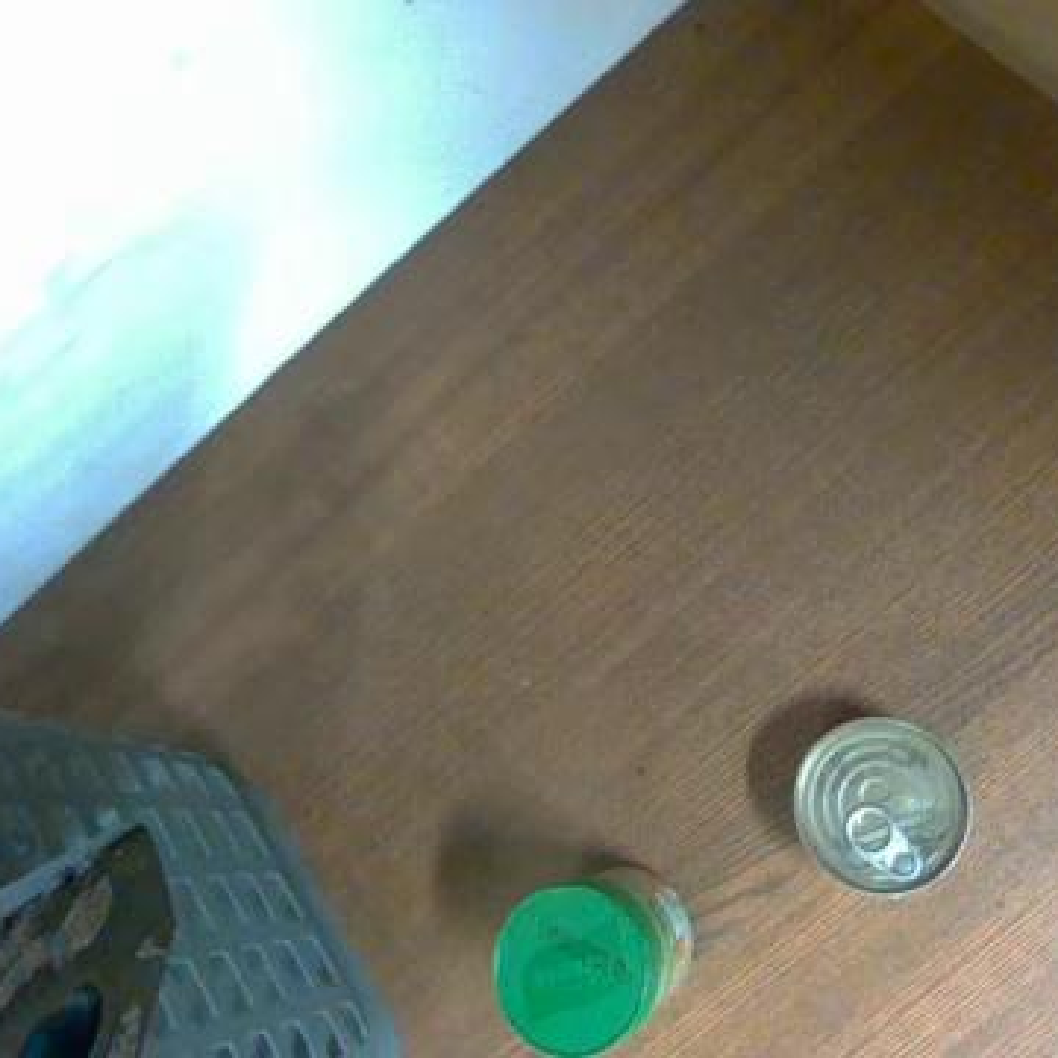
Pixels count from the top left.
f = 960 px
Question: Split the photo with one vertical cut so the small round metal can near (883, 794) and the green-lidded jar near (595, 950) land in different parts: is the small round metal can near (883, 794) in the left or right part?
Answer: right

Question: If the gripper drifted off the small round metal can near (883, 794) and ended up over the green-lidded jar near (595, 950), which way did it drift, right or left?
Answer: left

